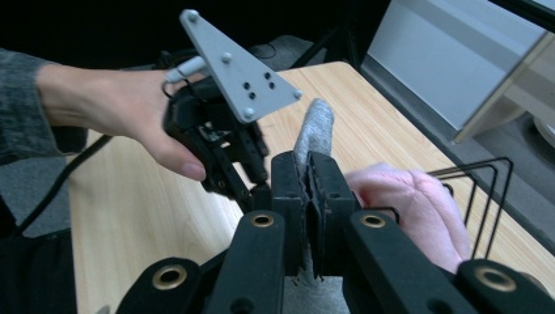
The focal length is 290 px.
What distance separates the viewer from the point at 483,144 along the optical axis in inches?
58.47

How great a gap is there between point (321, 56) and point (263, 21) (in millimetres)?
411

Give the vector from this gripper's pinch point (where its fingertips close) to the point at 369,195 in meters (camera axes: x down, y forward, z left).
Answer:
(0.026, 0.124, -0.068)

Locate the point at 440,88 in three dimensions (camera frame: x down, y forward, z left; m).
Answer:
(-0.348, 1.437, -0.830)

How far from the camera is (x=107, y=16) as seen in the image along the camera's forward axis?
1.200 meters

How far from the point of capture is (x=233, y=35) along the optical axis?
153.6cm

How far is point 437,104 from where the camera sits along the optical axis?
4.847 ft

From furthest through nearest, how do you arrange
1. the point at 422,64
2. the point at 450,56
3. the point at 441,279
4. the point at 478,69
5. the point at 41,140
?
the point at 422,64
the point at 450,56
the point at 478,69
the point at 41,140
the point at 441,279

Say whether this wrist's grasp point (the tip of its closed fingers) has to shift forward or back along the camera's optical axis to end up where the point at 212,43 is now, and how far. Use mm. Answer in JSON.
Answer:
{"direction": "forward", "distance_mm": 50}

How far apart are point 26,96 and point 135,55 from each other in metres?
1.344

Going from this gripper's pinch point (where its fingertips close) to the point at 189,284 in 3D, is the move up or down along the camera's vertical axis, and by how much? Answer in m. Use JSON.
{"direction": "down", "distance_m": 0.017}

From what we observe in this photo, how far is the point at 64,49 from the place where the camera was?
1222 mm

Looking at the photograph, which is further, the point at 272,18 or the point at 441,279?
the point at 272,18

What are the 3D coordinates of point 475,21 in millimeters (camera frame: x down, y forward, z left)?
(-580, 1209, -851)

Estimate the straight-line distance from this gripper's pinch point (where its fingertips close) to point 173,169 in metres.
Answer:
0.132

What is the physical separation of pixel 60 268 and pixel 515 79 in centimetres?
157.2

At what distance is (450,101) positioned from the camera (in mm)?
1413

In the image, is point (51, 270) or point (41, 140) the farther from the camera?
point (51, 270)

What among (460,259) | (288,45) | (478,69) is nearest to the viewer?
(460,259)

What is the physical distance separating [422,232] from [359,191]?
55mm

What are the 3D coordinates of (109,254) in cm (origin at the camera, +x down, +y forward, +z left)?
(11.7, 33.8, 20.0)

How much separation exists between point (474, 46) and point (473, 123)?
13.98 inches

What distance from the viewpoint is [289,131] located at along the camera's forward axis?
513mm

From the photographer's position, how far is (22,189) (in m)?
1.018

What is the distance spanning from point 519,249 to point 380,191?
350 mm

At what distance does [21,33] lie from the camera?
111.4 centimetres

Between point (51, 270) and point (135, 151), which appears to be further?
point (135, 151)
